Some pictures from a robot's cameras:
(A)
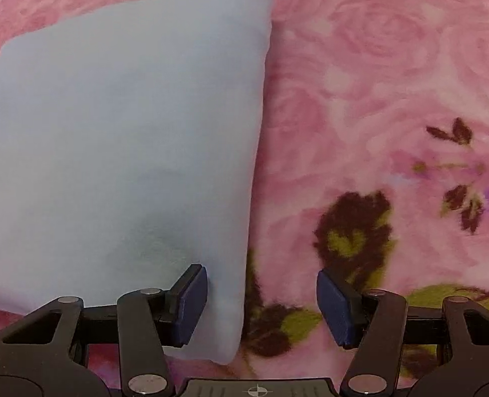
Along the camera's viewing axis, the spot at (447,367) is 2.3 inches out.
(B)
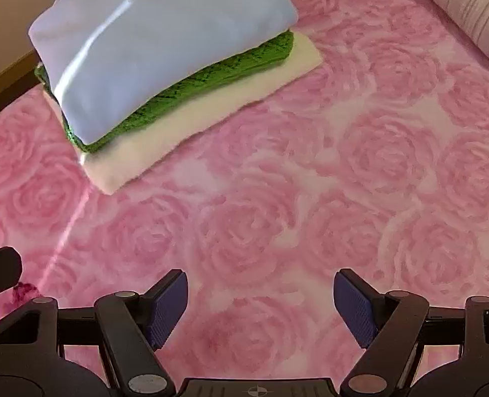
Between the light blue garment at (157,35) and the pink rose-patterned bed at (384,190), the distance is 12.1 inches.
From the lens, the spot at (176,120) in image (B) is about 16.6 inches away.
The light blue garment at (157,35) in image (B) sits 14.0 inches from the camera.
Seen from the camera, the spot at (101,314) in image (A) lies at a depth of 3.4 inches.
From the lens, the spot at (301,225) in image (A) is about 7.2 inches away.
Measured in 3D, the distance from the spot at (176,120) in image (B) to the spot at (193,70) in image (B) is 2.9 inches.
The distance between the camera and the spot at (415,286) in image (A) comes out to 6.2 inches.
